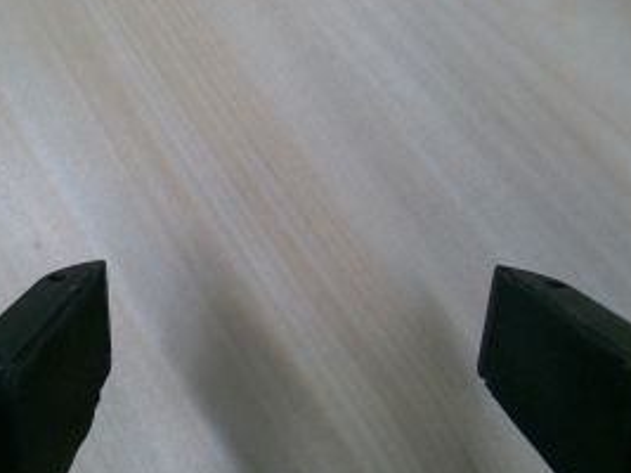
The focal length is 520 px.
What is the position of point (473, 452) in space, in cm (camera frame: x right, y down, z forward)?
(3.5, 4.8, 11.8)

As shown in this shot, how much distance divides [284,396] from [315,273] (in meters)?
0.030

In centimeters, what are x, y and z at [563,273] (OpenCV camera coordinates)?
(5.5, 0.8, 12.4)

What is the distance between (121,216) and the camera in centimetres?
12.6

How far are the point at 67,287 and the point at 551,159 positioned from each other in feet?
0.361

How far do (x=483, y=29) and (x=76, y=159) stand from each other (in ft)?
0.354

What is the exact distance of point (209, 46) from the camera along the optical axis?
0.439ft

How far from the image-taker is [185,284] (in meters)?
0.123

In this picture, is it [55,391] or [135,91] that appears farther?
[135,91]

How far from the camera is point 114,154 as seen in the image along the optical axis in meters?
0.129

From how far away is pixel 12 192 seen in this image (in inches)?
5.00

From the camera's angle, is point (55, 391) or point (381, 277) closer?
point (55, 391)

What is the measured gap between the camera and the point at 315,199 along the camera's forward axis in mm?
127

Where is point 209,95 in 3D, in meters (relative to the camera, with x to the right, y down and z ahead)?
(-0.028, -0.036, 0.132)

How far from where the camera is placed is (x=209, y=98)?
131 mm

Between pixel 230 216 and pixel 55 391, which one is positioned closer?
pixel 55 391

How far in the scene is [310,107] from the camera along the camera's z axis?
0.131 metres

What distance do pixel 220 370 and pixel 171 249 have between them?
3.2cm

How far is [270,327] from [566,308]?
6.4cm

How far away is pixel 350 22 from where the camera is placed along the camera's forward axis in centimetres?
13.5
